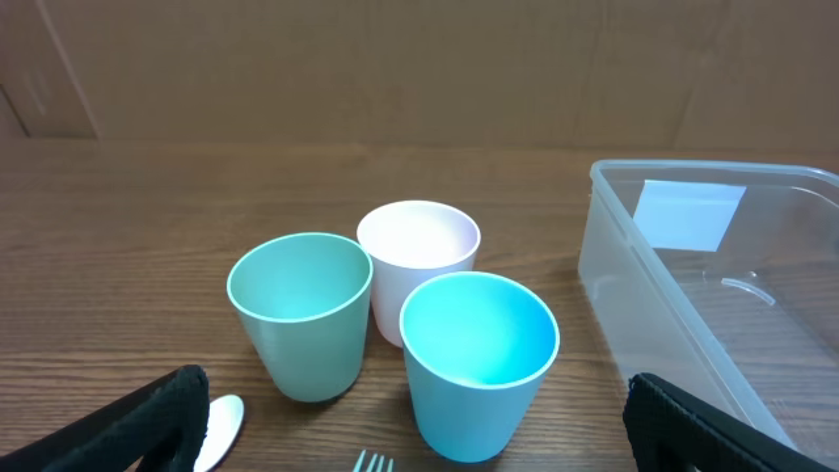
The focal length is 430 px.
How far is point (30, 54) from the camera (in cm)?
51.6
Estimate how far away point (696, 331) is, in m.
0.202
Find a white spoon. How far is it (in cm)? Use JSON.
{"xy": [228, 405], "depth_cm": 25.2}
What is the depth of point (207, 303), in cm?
33.1
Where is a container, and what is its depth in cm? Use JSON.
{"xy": [709, 257], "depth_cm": 36.7}
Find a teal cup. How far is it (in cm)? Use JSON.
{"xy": [298, 281], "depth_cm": 27.7}
